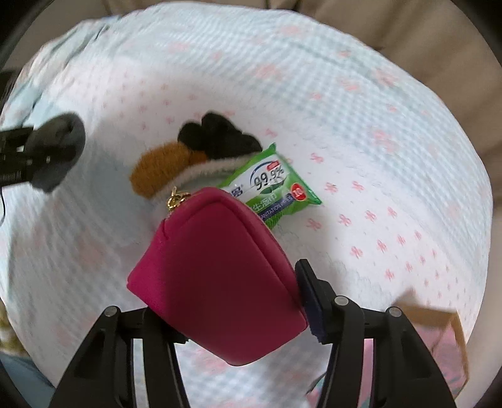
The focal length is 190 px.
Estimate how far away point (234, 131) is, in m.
0.183
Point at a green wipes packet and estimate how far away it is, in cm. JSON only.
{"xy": [272, 189], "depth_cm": 16.6}
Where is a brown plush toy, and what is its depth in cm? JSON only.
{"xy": [157, 169], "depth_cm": 15.0}
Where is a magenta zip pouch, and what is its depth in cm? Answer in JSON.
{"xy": [216, 273], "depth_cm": 7.6}
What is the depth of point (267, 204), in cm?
16.4
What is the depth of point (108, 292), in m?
0.159
